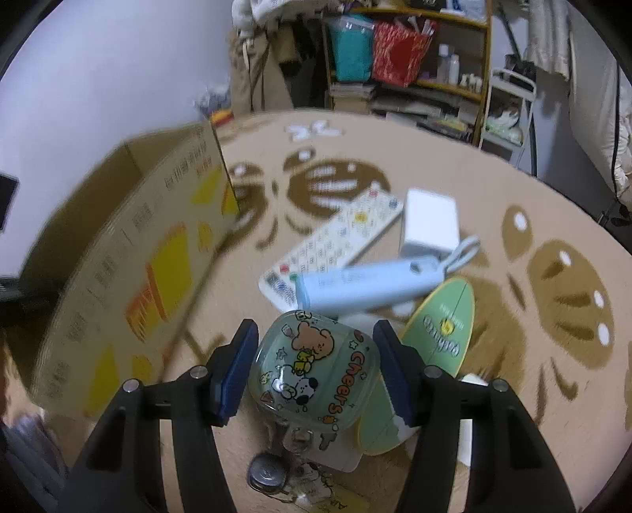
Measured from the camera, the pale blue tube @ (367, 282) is 152 millimetres away.
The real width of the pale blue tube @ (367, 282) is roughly 31 millimetres.
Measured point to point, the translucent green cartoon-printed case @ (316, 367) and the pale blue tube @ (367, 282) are 72 millimetres apart.
